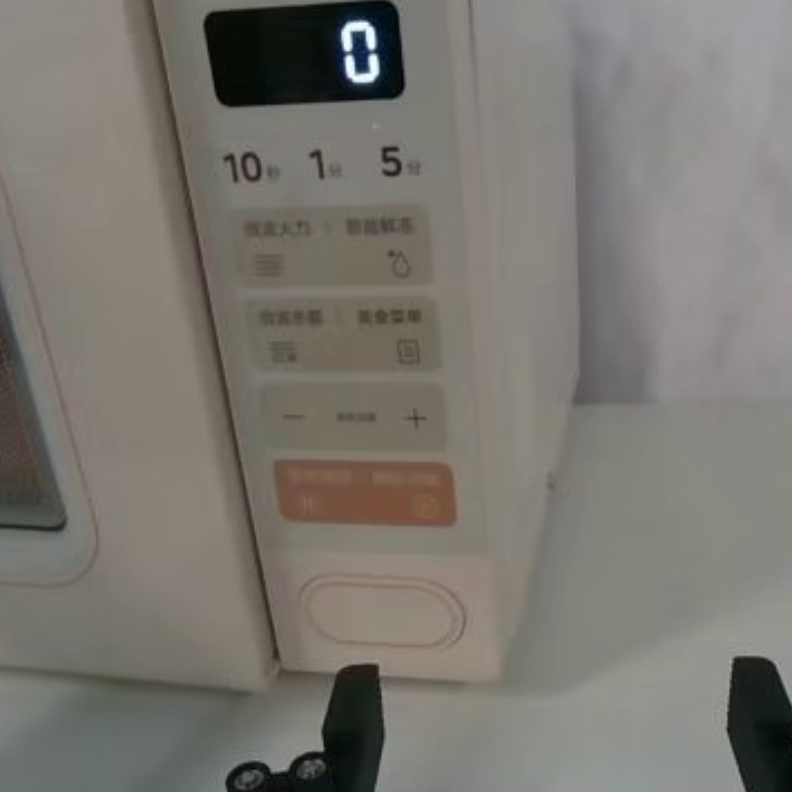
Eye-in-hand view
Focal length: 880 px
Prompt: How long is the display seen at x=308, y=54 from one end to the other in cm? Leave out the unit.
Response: 5.1

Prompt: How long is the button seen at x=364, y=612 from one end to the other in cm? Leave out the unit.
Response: 5.4

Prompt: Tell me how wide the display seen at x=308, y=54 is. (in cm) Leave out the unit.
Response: 2.2

